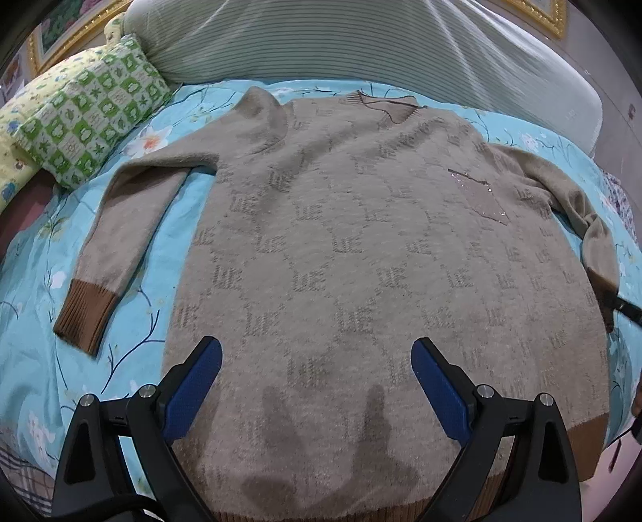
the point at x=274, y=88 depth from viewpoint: 0.380 m
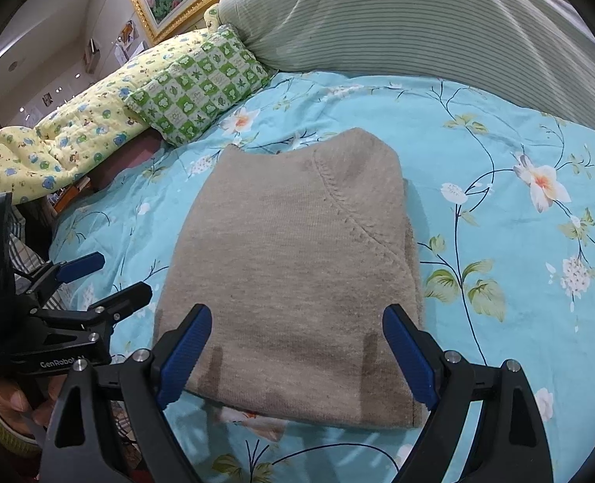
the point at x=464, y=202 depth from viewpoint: 0.213 m
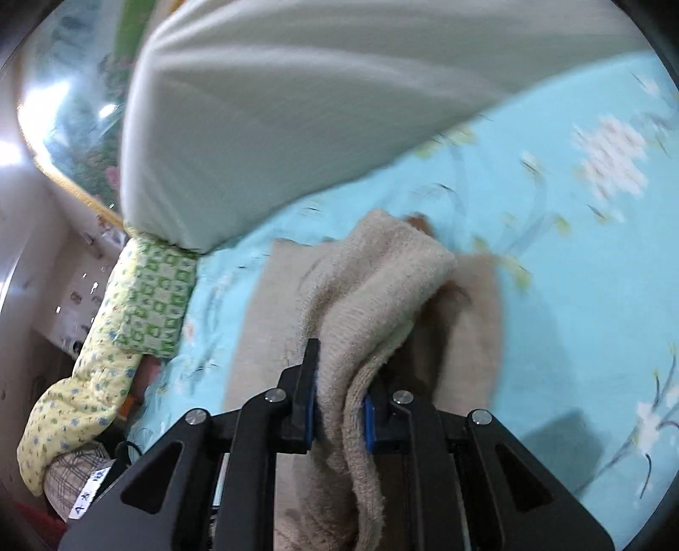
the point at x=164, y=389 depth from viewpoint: 0.599 m
